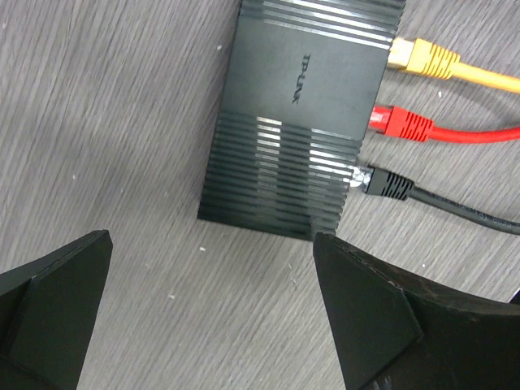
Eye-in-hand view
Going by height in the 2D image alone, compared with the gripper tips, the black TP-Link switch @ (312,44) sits higher.
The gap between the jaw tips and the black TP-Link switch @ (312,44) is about 9.1 cm.
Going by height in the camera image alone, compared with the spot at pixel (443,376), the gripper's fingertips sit higher.
